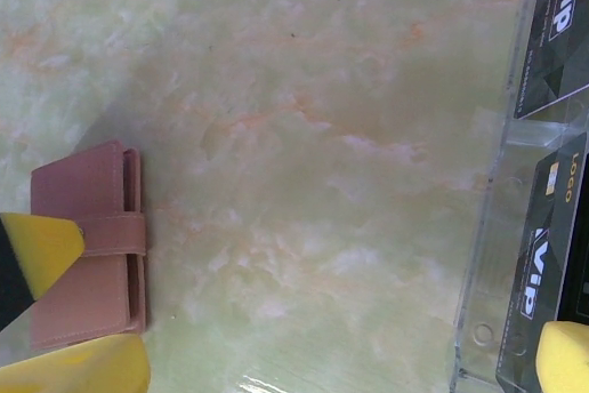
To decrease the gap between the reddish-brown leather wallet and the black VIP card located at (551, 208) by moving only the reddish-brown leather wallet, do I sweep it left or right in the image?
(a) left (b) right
b

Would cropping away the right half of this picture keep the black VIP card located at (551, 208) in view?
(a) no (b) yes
a

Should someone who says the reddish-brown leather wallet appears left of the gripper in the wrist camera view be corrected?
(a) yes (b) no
b

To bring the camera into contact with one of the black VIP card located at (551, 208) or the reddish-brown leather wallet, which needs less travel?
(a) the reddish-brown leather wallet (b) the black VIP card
b

